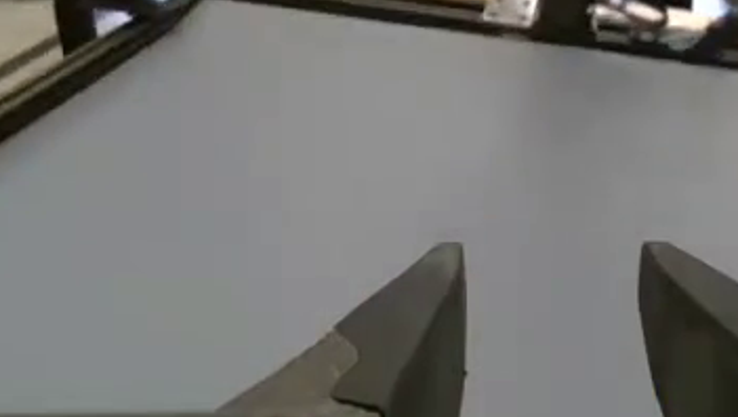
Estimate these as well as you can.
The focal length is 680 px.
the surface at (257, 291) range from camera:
16.2 inches.
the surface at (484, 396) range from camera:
13.5 inches.
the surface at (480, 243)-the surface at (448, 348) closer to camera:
The surface at (448, 348).
